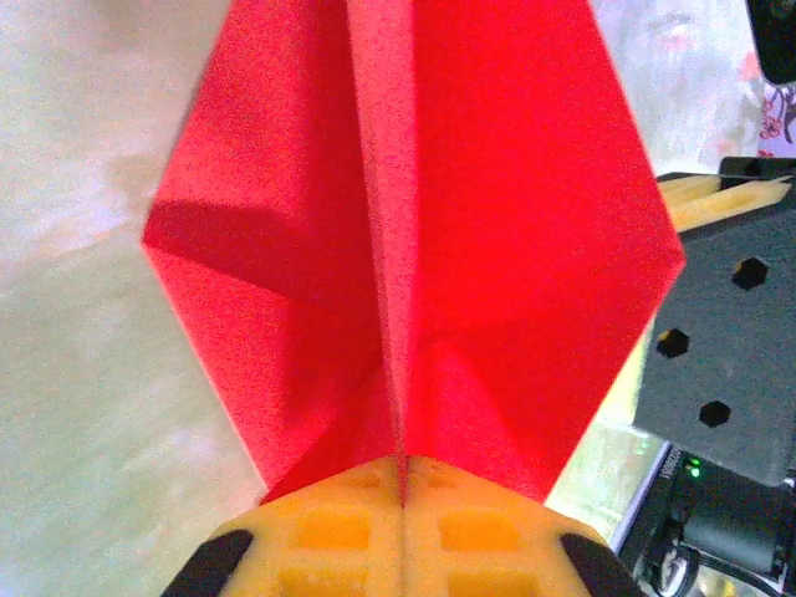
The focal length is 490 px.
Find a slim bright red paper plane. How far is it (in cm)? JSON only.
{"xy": [413, 245], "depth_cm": 8.9}
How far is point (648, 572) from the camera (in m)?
0.322
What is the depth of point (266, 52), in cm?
7.6
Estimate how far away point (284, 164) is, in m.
0.080
